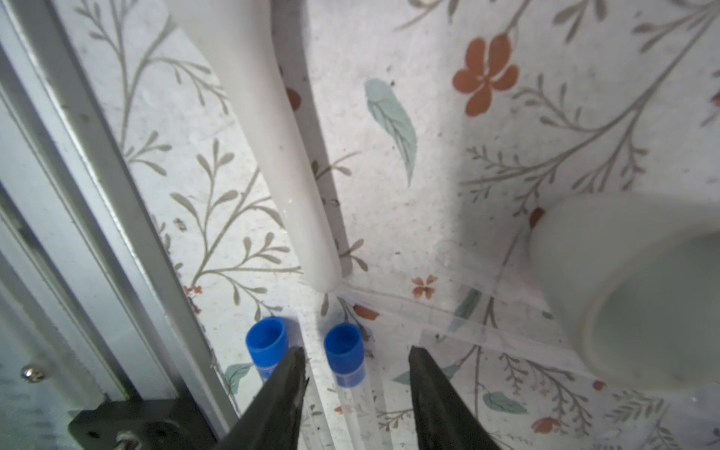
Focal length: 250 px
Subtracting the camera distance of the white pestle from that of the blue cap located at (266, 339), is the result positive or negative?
positive
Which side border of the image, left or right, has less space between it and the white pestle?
left
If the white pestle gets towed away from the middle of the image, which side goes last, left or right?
right
